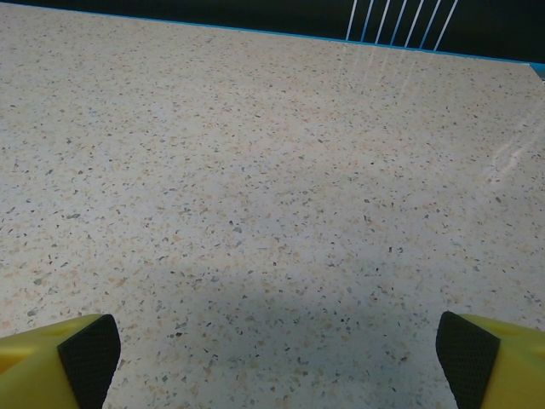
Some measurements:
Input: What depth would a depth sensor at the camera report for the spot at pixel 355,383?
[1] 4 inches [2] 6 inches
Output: 2
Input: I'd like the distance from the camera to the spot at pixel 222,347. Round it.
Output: 6 inches
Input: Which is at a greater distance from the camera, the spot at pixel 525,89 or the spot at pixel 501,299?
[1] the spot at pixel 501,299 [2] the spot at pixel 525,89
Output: 2
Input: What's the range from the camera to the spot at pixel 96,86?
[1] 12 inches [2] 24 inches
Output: 1
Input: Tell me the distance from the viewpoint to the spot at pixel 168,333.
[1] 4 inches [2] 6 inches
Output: 2
